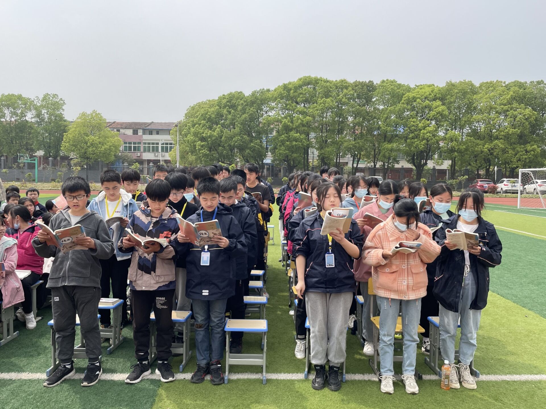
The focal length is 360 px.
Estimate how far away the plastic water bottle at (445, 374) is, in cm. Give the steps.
Edges: (446, 360), (445, 390)
Physical size: about 29.1 cm
Size in pixels = sqrt((446 - 445)^2 + (390 - 360)^2) = 30 px
Distance = focal length * physical size / size in pixels = 360 * 29.1 / 30 = 349.2 cm
